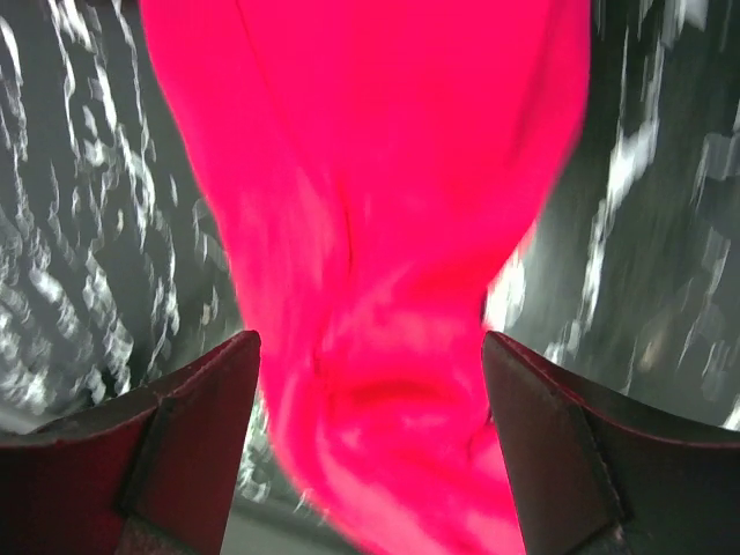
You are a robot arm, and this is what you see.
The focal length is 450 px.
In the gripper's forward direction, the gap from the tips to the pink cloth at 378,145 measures 12.6 cm.
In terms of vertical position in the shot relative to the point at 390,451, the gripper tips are further up.
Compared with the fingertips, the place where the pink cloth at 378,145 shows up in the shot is higher.
